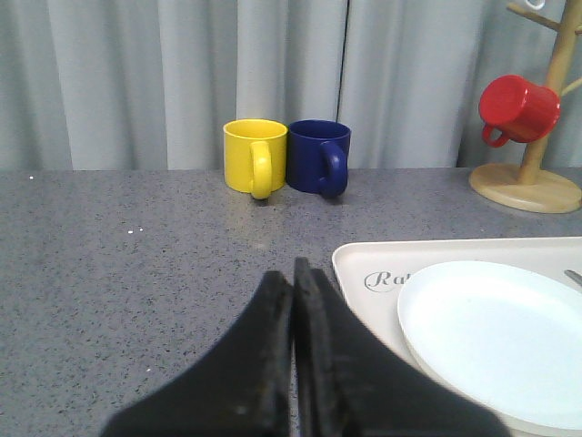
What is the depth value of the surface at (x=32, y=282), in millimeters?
422 mm from the camera.
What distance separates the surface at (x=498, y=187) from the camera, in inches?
Somewhere near 25.0 in.
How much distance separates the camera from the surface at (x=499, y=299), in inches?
I'd estimate 16.6 in.
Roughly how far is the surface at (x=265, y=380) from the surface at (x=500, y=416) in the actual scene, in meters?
Looks like 0.296 m.
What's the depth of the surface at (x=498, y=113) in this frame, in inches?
Approximately 21.8 in.
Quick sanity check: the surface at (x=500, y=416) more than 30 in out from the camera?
No.
